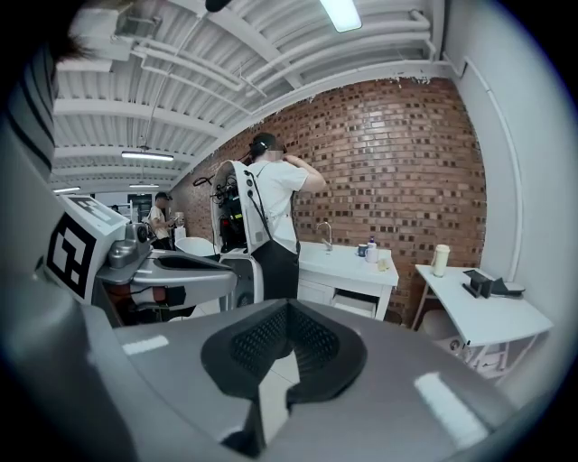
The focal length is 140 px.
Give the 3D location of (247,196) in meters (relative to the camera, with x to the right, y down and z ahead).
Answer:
(-0.189, -0.147, 0.572)

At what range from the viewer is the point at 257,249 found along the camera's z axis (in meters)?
0.607

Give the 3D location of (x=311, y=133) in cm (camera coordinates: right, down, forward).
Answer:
(21.7, -100.0, 124.2)

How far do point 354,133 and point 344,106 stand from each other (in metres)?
0.343

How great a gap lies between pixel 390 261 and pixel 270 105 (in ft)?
6.993

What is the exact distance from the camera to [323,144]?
118.9 cm

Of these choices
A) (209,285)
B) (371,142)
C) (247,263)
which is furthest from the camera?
(371,142)

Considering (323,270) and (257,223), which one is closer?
(257,223)

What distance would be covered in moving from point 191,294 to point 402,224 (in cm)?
128.0

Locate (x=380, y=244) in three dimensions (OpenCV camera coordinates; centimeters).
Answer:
(75.6, 12.8, 101.8)

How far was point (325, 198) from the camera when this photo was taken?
4.076 ft

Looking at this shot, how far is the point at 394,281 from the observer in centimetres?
56.2

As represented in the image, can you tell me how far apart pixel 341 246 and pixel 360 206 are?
0.396 meters

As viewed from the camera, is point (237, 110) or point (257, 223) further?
point (237, 110)

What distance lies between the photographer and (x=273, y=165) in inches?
28.04

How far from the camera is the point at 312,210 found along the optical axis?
52.29 inches

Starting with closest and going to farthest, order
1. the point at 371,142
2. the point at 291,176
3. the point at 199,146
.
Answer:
the point at 291,176 → the point at 371,142 → the point at 199,146

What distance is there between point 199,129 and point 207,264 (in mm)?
3082

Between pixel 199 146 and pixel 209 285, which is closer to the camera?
pixel 209 285

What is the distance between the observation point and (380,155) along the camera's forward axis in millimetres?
939

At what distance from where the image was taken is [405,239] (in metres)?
0.906

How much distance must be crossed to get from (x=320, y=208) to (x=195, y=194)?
3206mm

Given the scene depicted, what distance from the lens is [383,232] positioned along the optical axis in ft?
3.278
